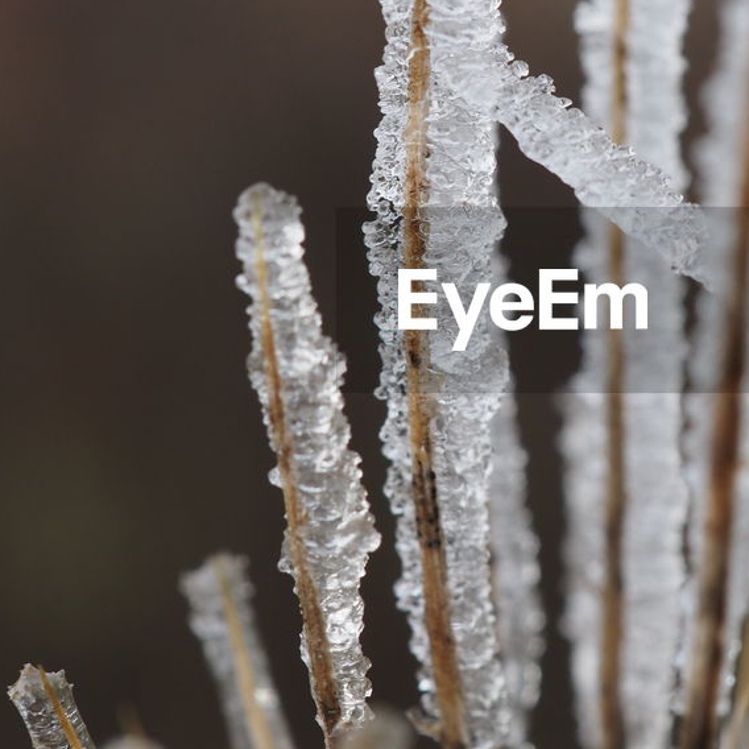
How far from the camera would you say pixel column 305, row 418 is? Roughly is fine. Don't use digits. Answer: four inches
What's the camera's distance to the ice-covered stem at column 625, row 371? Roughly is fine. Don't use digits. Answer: four inches
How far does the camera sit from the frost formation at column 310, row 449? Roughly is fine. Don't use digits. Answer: four inches
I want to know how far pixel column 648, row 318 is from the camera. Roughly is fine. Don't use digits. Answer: four inches
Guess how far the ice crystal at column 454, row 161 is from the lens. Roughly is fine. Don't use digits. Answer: four inches
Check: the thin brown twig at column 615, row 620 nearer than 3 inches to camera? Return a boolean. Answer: false
